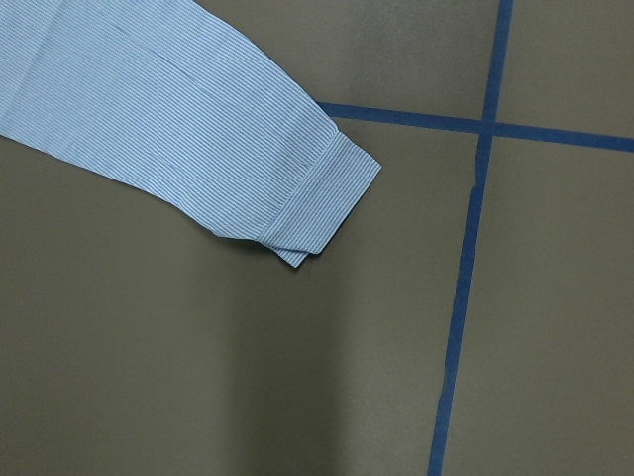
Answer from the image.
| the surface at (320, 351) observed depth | 355 mm |
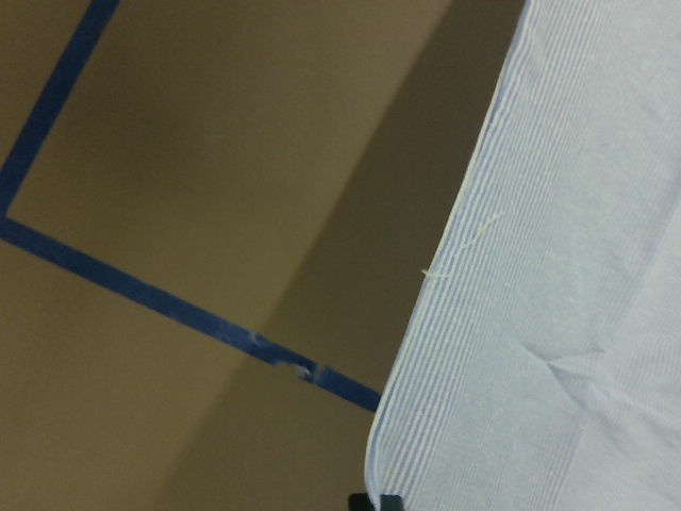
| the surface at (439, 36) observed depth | 230 mm |
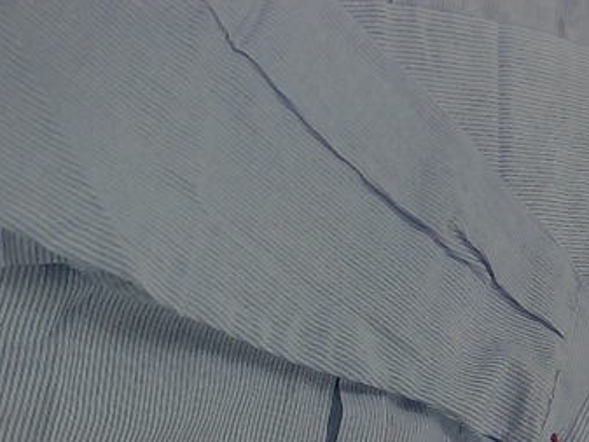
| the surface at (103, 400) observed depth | 295 mm |
